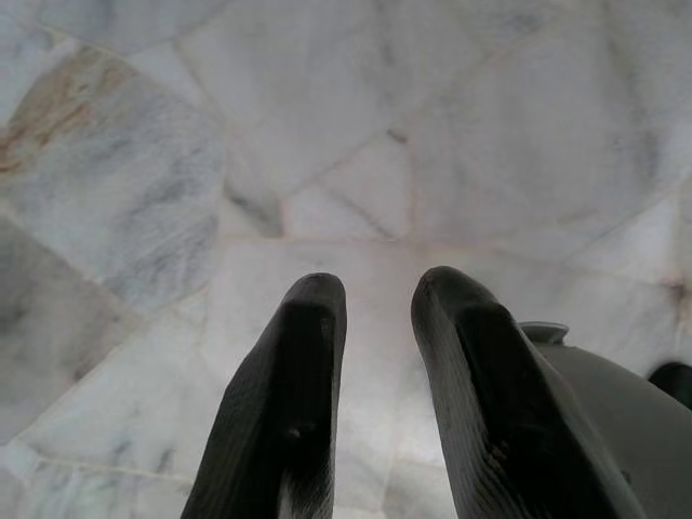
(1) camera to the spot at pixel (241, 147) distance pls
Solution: 68.8 cm
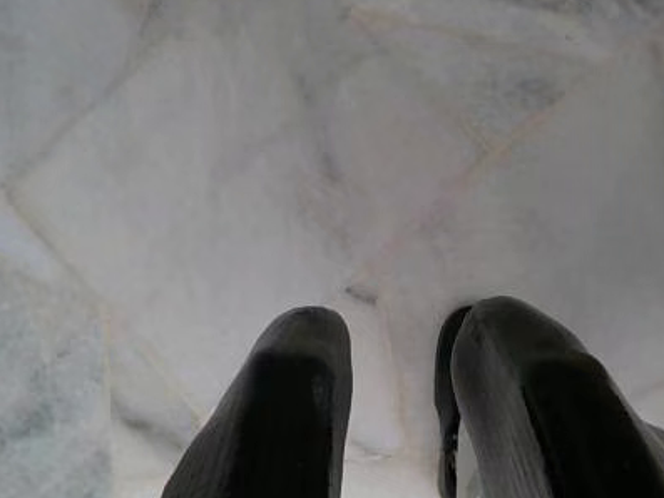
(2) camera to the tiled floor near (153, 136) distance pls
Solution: 70.7 cm
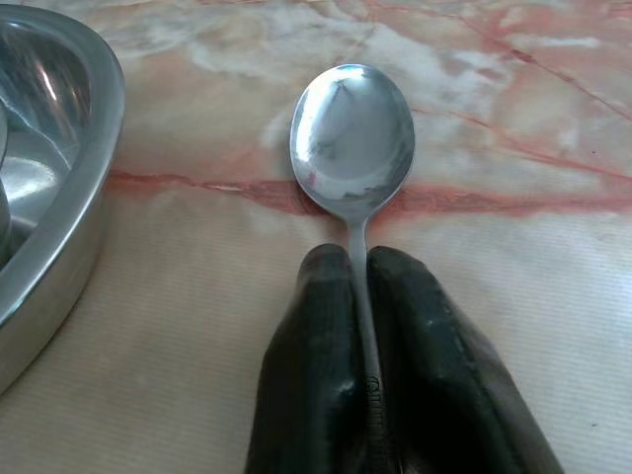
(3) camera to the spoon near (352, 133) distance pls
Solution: 13.5 cm
